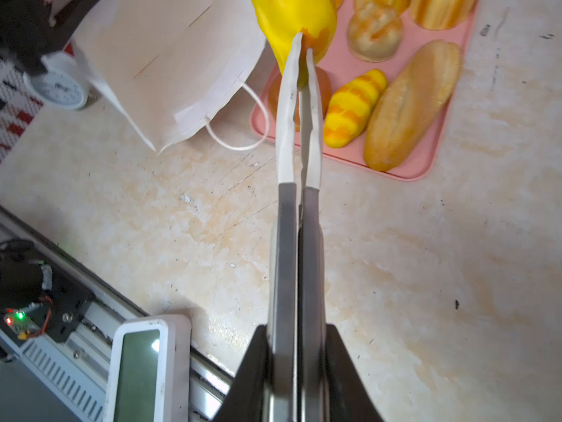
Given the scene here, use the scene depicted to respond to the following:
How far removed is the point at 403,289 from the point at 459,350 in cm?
7.6

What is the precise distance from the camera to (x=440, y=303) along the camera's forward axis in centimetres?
26.1

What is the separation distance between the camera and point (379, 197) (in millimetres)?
306

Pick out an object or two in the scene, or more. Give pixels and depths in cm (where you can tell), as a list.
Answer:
- long loaf (412, 106): 27.1 cm
- pink tray (419, 171): 30.0 cm
- paper bag (167, 66)
- yellow fake bread roll (295, 18)
- striped yellow roll (353, 106): 30.6 cm

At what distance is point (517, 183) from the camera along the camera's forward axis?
0.897ft

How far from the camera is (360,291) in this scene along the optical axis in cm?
28.2

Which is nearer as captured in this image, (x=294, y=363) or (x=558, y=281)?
(x=294, y=363)

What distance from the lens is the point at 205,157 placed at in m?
0.382

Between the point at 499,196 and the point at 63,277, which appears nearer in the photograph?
the point at 499,196

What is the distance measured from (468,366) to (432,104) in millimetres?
273

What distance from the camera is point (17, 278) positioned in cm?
32.8

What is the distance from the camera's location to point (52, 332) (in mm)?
344

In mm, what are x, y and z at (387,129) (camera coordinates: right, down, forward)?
(130, -93, 281)

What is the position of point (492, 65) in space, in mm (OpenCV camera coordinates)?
(299, -192, 317)

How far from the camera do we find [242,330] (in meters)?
0.301

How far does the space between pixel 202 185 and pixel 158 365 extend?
221 millimetres

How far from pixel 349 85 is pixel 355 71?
69mm

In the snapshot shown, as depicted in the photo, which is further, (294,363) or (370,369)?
(370,369)
